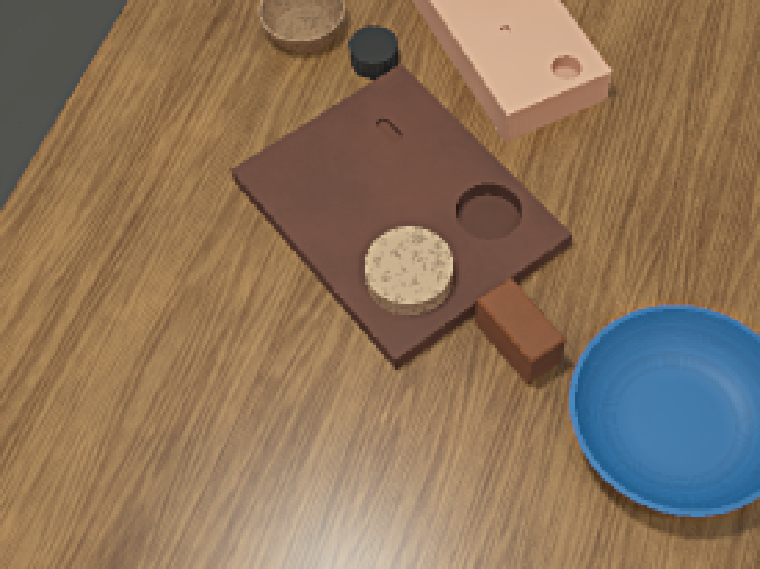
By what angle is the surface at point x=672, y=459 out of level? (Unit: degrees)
0
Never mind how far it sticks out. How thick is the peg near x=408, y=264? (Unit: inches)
1.9
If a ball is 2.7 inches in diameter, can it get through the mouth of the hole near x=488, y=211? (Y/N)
N.
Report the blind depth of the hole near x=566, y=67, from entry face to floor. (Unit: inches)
0.4
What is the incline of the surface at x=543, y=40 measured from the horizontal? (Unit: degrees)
0
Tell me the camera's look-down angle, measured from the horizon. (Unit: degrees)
60
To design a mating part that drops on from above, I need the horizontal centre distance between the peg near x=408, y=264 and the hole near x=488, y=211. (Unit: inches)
2.5
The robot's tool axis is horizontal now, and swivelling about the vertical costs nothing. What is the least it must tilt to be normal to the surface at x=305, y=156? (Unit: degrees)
90
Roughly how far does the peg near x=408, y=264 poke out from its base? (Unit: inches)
0.5
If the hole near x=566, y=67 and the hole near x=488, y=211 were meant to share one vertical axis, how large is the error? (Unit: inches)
4.2
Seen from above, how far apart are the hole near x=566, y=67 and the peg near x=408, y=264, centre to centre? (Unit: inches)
6.6
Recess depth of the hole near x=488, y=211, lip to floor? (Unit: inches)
0.5
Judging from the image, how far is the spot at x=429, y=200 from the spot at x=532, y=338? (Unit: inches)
4.5
